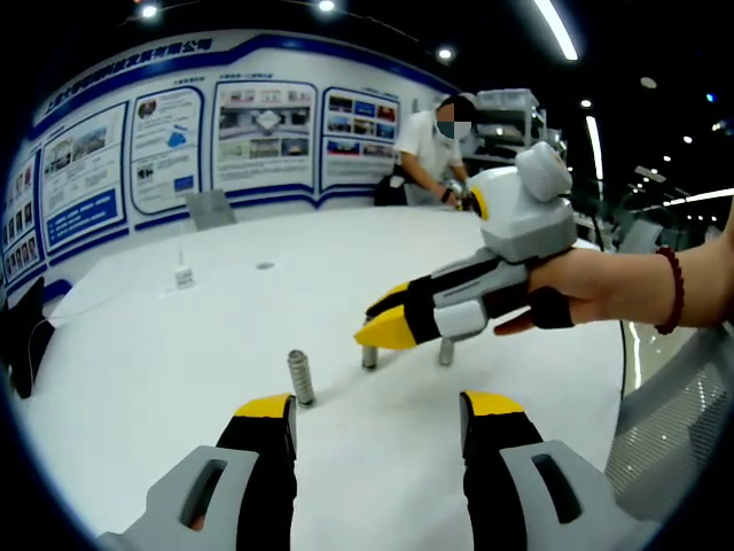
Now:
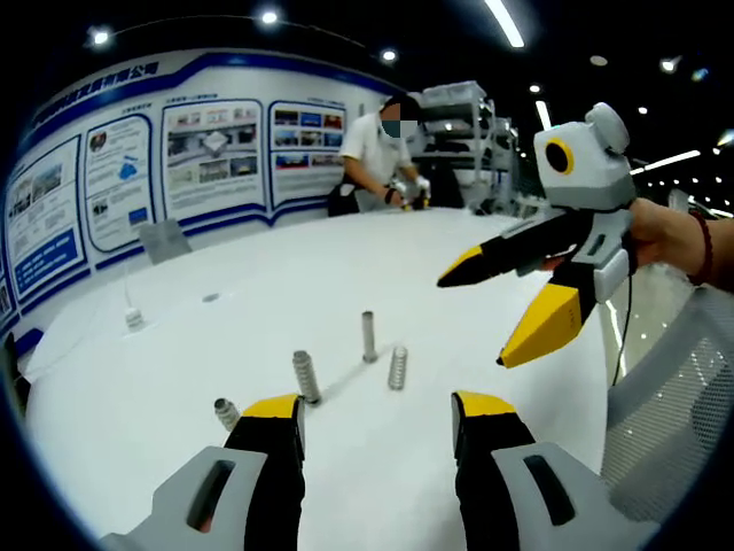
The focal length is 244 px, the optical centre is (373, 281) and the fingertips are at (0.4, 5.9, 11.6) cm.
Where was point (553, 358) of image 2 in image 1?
[572, 362]
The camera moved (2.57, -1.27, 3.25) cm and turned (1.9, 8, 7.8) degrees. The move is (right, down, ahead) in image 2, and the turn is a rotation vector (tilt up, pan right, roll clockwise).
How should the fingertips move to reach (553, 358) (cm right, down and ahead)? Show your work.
Match in image 1: (572, 362)
Lens distortion: too large to triangulate
Estimated depth: about 22.2 cm
Right of the camera: about 21.6 cm
Down from the camera: about 9.2 cm
Offset = (right, down, depth) - fingertips = (21.6, 9.2, 22.2) - (0.4, 5.9, 11.6) = (21.2, 3.3, 10.6) cm
If I closed now, would that point be between the fingertips? no
